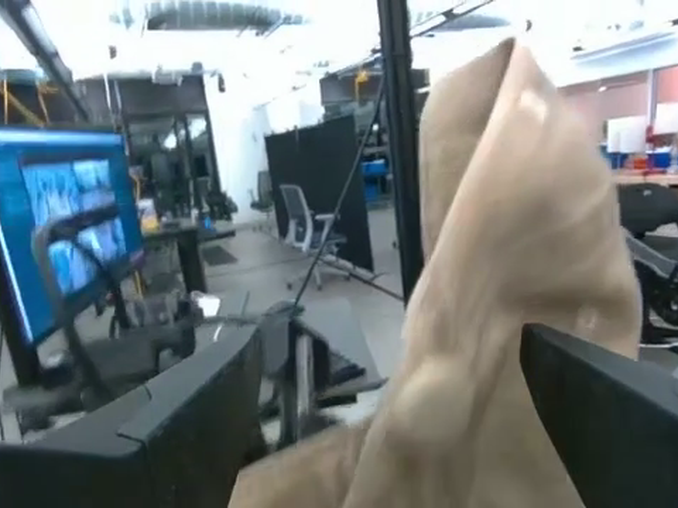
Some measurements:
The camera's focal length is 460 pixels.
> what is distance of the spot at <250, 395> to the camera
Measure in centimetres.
9.7 cm.
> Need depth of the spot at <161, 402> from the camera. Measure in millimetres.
About 69 mm from the camera.
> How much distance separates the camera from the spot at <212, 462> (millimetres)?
Depth: 78 mm.
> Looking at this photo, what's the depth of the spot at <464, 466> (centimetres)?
Looks like 10.8 cm.
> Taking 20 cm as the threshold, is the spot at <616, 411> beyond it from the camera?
no
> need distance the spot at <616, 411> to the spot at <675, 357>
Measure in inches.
That's roughly 123.6 in.
